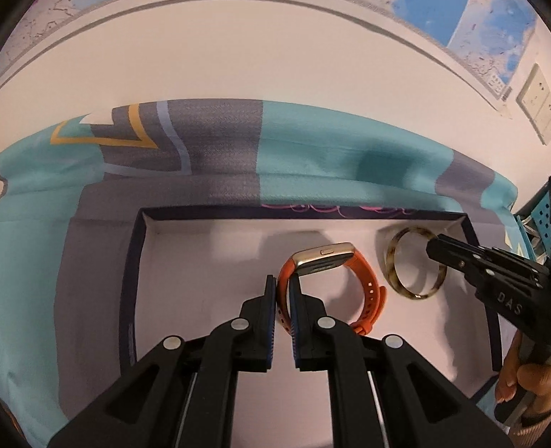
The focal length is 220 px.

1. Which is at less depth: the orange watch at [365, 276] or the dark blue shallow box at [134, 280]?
dark blue shallow box
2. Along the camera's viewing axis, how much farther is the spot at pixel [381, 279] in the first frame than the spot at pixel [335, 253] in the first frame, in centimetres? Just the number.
2.5
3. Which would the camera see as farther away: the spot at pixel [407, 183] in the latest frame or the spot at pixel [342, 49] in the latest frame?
spot at pixel [407, 183] in the latest frame
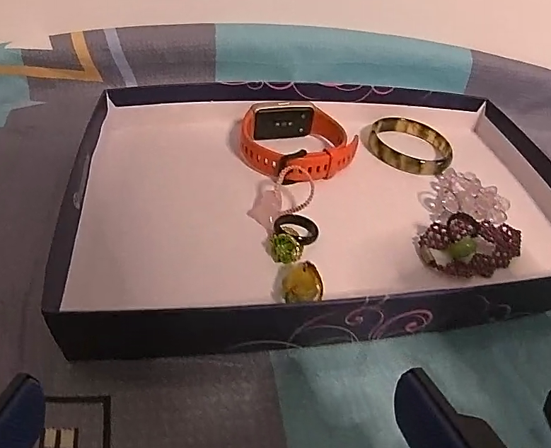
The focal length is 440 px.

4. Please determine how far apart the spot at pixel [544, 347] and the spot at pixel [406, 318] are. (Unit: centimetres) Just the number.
8.6
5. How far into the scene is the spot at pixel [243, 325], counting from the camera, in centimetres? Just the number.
15.0
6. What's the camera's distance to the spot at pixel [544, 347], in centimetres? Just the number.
18.0
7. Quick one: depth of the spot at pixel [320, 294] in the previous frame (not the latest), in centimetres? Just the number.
13.8
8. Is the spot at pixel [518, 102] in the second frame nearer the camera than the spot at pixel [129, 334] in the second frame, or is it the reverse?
spot at pixel [129, 334] in the second frame
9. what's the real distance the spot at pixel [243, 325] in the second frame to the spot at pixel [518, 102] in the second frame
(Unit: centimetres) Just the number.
43.3
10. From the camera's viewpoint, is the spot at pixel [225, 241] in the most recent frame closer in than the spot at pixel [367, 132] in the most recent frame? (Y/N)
Y
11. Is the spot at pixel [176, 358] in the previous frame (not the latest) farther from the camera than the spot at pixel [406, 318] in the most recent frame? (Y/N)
N
